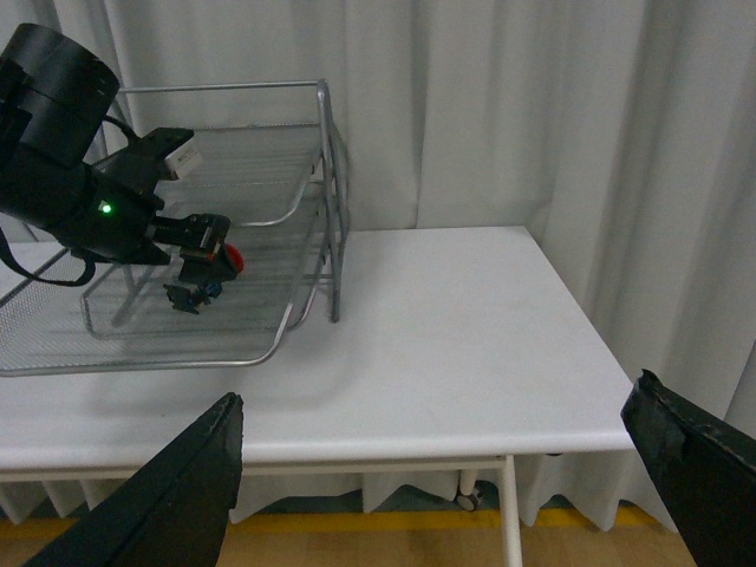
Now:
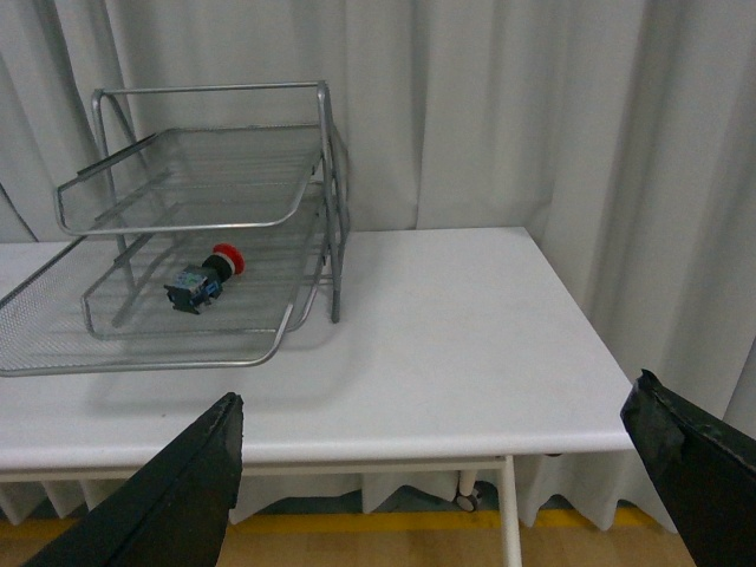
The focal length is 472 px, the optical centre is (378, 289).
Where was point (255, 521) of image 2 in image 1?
[256, 520]
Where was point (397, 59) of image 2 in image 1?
[397, 58]
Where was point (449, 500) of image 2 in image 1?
[450, 499]
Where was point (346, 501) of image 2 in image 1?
[347, 500]
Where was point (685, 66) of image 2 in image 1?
[686, 65]
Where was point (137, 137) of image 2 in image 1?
[137, 136]
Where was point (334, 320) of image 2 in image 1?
[334, 320]
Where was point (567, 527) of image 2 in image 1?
[568, 526]
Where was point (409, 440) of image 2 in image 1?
[409, 439]
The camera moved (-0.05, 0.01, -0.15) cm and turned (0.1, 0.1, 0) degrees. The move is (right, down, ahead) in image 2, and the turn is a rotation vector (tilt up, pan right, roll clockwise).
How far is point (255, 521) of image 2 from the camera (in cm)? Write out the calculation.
In image 1: (256, 520)
Lens distortion: small
Without the rotation = (256, 520) rotated by (-0.1, -0.1, 0) degrees = (255, 521)
Parallax in x = 255 − 255 = 0 px, too small to triangulate
Estimated depth ≈ 109.5 cm
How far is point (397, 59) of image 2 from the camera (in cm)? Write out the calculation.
In image 1: (397, 58)
Lens distortion: small
Without the rotation = (397, 58) rotated by (-0.1, -0.1, 0) degrees = (396, 59)
Parallax in x = 396 − 397 = -1 px, too small to triangulate
Estimated depth ≈ 65.9 cm
